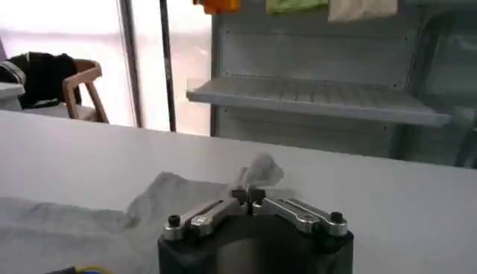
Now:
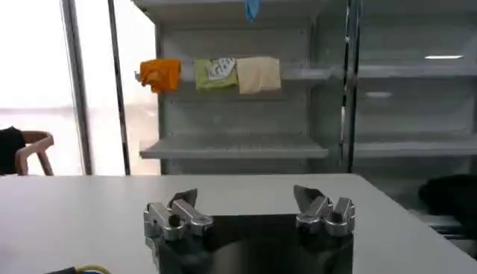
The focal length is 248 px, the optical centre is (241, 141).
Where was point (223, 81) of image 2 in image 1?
[305, 0]
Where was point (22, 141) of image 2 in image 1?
[74, 69]
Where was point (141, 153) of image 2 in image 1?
[188, 94]
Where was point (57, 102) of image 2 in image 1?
[104, 28]
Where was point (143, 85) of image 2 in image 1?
[194, 3]
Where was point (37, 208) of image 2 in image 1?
[9, 180]
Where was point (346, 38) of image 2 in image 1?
out of view
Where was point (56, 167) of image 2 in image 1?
[107, 100]
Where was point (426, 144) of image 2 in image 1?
out of view
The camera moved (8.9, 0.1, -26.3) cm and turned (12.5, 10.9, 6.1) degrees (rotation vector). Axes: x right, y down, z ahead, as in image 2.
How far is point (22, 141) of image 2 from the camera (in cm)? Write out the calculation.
In image 1: (74, 69)
Lens distortion: small
Corrected for the turn = (74, 69) rotated by (-12.5, -10.9, -6.1) degrees = (-3, 141)
Disparity in x = -3 - 22 = -25 px
Pixels from centre = -3 - 241 = -244 px
Depth = (focal length * move right - pixels from centre * move ahead) / disparity = (248 * 8.9 - (-244) * (-26.3)) / (-25) = (2207.2 - 6417.2) / (-25) = -4210 / (-25) = 168.4 cm
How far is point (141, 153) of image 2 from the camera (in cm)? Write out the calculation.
In image 1: (188, 94)
Lens distortion: small
Corrected for the turn = (188, 94) rotated by (-12.5, -10.9, -6.1) degrees = (135, 156)
Disparity in x = 135 - 141 = -6 px, too small to triangulate
Estimated depth ~ 120.1 cm
